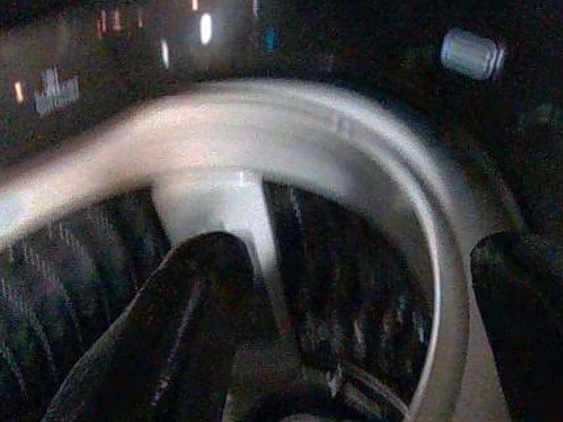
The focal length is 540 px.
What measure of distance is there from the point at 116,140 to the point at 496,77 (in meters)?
0.288

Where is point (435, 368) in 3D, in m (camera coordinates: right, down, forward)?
(0.069, 0.071, 0.235)

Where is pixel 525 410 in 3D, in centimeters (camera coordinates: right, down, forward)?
(3.5, 2.9, 7.5)

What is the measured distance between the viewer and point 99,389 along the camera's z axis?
0.211 feet

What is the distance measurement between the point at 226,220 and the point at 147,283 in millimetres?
408

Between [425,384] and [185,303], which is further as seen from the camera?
[425,384]

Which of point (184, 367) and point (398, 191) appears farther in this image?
point (398, 191)

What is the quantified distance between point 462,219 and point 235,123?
0.212 meters

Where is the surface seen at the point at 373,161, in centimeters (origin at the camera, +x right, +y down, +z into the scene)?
(6.6, -3.5, 37.5)

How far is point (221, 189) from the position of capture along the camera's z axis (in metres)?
0.482

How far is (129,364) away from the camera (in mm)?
66

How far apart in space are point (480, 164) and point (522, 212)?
0.127 ft

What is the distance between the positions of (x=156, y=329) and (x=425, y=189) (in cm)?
28.1

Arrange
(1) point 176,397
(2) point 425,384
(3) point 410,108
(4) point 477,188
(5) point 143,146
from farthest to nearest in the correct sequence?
(5) point 143,146
(3) point 410,108
(4) point 477,188
(2) point 425,384
(1) point 176,397

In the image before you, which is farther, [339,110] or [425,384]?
[339,110]

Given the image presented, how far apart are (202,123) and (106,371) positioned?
15.26 inches

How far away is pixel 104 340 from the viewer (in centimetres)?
7.5

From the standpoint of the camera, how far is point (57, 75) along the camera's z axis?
14.31 inches

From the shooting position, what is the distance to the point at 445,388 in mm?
225

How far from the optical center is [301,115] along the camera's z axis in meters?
0.411

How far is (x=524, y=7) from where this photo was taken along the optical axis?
0.287 metres

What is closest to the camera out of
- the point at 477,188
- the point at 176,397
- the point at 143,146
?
the point at 176,397

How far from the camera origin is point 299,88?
0.410 meters
